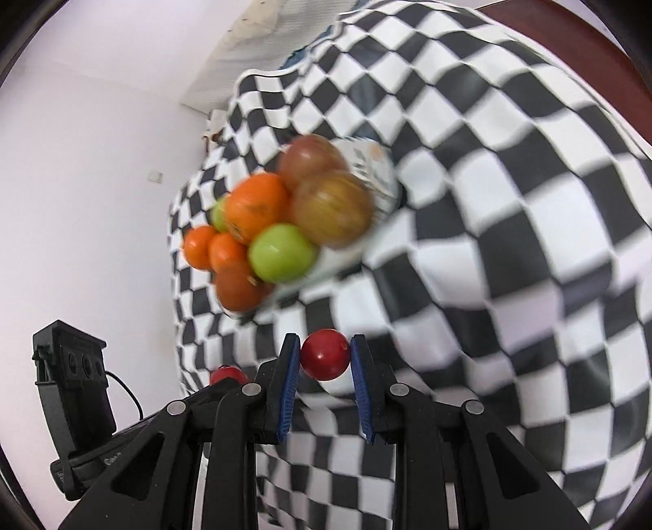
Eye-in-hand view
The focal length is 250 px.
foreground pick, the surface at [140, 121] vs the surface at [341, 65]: the surface at [341, 65]
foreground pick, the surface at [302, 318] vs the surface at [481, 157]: the surface at [481, 157]
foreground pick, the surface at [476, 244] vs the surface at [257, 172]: the surface at [476, 244]
